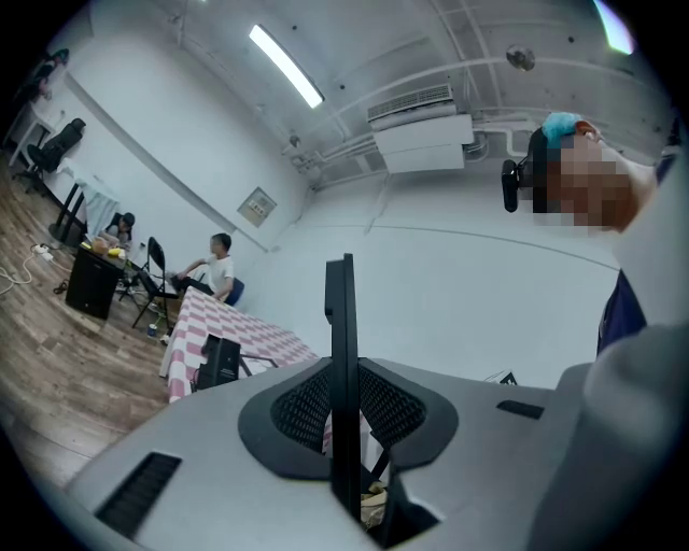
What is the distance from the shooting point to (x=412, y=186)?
170.0 centimetres

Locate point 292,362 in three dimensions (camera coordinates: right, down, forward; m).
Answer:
(-0.293, 0.495, 0.857)

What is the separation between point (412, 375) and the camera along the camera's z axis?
0.071 m

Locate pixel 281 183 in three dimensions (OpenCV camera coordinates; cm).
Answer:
(-109.4, -166.4, 256.7)

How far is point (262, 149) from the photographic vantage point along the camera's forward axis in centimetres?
216.4

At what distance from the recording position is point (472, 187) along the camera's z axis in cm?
124.2

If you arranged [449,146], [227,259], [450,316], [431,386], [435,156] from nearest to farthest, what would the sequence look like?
1. [431,386]
2. [450,316]
3. [449,146]
4. [435,156]
5. [227,259]

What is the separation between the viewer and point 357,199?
210.0 cm

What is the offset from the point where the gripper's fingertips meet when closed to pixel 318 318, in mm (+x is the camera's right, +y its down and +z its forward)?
(-234, 321, 1329)

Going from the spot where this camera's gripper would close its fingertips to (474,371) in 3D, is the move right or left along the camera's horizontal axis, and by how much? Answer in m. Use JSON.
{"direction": "right", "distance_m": 0.699}

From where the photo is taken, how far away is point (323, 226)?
220.8 centimetres

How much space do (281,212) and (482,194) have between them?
289.1 centimetres

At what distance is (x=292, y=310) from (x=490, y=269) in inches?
69.75

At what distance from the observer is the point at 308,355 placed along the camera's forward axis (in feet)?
3.673

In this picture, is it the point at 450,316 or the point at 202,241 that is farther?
the point at 202,241

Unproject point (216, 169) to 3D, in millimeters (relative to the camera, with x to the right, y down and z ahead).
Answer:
(-1912, -1633, 1835)

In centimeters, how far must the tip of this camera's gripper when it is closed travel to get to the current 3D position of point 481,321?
105.8

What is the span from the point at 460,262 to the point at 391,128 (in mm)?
1418

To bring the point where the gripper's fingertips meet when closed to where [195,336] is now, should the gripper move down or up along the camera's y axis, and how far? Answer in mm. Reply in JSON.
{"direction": "down", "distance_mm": 179}

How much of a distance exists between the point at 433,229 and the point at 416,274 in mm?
466

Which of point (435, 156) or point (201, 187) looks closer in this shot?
point (435, 156)

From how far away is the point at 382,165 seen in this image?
1997 mm

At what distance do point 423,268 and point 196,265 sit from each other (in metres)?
2.492

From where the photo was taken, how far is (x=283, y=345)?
1023mm

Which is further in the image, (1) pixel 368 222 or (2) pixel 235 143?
(2) pixel 235 143

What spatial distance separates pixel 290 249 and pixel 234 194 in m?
1.290

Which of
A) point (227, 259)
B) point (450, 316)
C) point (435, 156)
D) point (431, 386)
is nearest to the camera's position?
point (431, 386)
